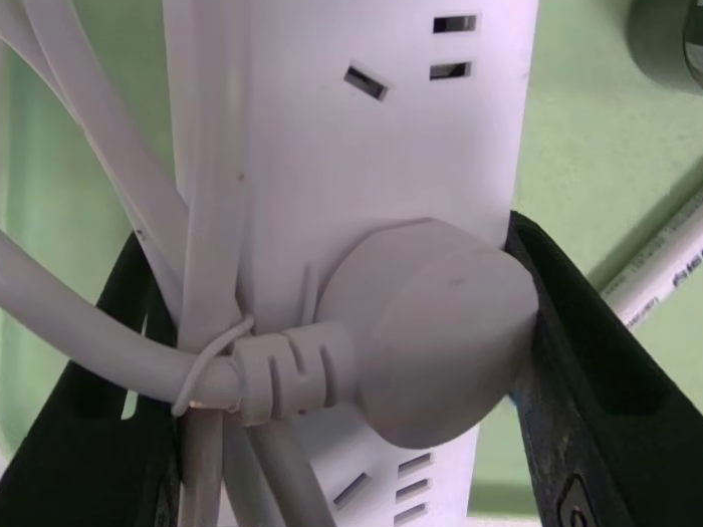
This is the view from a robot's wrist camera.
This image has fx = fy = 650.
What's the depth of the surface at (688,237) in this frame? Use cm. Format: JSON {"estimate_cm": 22.5}
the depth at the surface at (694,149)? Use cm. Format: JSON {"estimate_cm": 22.9}
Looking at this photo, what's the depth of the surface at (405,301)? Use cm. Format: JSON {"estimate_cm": 9.3}
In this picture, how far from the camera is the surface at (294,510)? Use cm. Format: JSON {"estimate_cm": 9.7}
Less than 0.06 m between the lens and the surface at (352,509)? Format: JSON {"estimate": false}
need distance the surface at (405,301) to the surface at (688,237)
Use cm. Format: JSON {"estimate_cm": 16.9}
